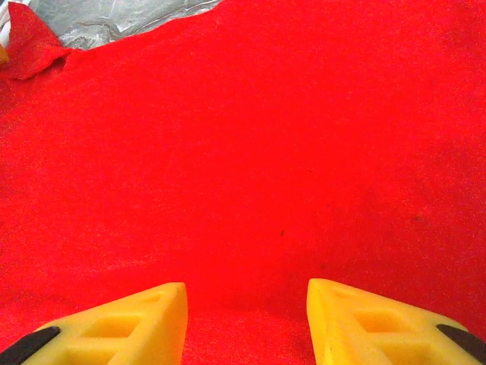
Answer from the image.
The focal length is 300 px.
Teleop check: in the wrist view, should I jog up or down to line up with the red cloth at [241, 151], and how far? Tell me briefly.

Approximately 12 mm up.

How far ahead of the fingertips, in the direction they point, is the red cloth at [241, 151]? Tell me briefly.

103 mm in the pointing direction.

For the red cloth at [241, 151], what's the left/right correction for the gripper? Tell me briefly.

Looks like 2 mm left.

